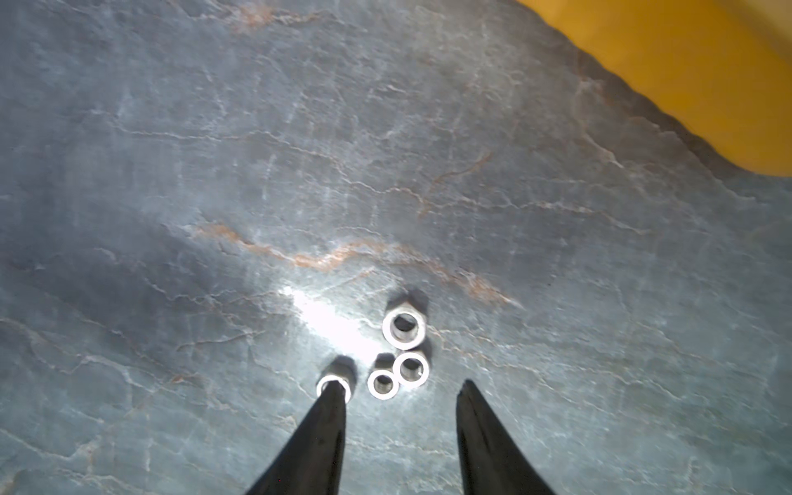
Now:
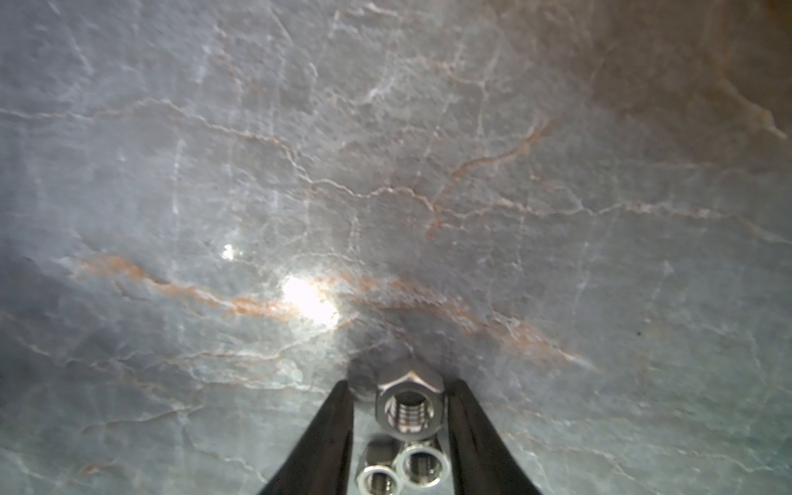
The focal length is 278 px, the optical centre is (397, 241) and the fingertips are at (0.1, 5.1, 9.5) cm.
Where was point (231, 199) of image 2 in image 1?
[300, 191]
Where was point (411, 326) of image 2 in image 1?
[406, 276]
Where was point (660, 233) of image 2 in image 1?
[557, 221]
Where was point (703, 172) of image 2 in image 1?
[579, 185]
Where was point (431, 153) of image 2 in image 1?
[422, 168]
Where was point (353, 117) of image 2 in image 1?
[377, 146]
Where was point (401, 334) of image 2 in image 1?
[401, 281]
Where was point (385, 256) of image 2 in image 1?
[392, 230]
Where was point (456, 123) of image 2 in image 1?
[437, 152]
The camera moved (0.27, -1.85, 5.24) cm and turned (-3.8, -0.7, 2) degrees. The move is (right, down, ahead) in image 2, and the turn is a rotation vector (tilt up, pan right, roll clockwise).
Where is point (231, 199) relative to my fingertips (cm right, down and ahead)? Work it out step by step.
Match in image 1: (300, 191)
Lens distortion: small
Corrected for the turn = (300, 191) rotated by (3.8, 0.7, -2) degrees = (300, 175)
Parallax in x = 300 − 231 = 69 px
Pixels from centre = 300 − 397 = -97 px
Depth = (focal length × move right − pixels from centre × move ahead) ÷ parallax = (278 × 0.27 − (-97) × 5.24) ÷ 69 = (75.06 − (-508.28)) ÷ 69 = 583.34 ÷ 69 = 8.5 cm
Right of the camera = (x − centre x) × depth ÷ focal length = (231 − 397) × 8.5 ÷ 278 = -5.1 cm
Down from the camera = (y − centre y) × depth ÷ focal length = (199 − 241) × 8.5 ÷ 278 = -1.3 cm
Offset = (right, down, depth) − fingertips = (-5.1, -1.3, 8.5) − (0.1, 5.1, 9.5) = (-5.2, -6.4, -1.0) cm
Would the fingertips close on that exact spot? no
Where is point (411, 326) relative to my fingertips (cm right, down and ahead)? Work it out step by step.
Match in image 1: (406, 276)
Lens distortion: small
Corrected for the turn = (406, 276) rotated by (3.8, 0.7, -2) degrees = (410, 257)
Parallax in y = 257 − 326 = -69 px
Pixels from centre = 257 − 241 = 16 px
Depth = (focal length × move down − pixels from centre × move ahead) ÷ parallax = (278 × (-1.85) − 16 × 5.24) ÷ (-69) = (-514.3 − 83.84) ÷ (-69) = -598.14 ÷ (-69) = 8.7 cm
Right of the camera ≈ 0.4 cm
Down from the camera ≈ 2.5 cm
Offset = (right, down, depth) − fingertips = (0.4, 2.5, 8.7) − (0.1, 5.1, 9.5) = (0.3, -2.6, -0.8) cm
Would the fingertips close on that exact spot? no
